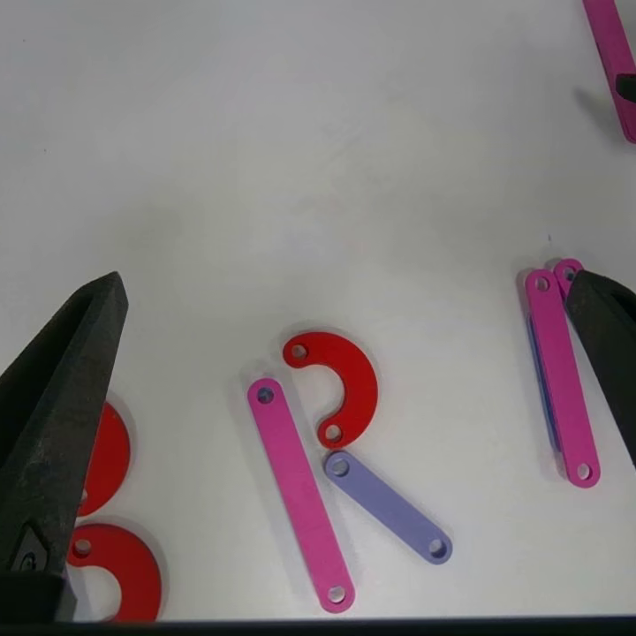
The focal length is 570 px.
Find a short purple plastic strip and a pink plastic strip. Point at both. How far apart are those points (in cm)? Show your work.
Short purple plastic strip: pixel (345, 471), depth ≈ 32.3 cm
Pink plastic strip: pixel (326, 566), depth ≈ 30.6 cm
Offset across the image ≈ 4.9 cm
Depth offset = 32.3 − 30.6 = 1.7 cm
Straight-line distance = √(offset across the image² + depth offset²) = √(4.9² + 1.7²) = 5.2 cm
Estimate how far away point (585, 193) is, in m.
0.370
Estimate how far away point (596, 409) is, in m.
0.347
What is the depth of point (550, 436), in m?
0.340
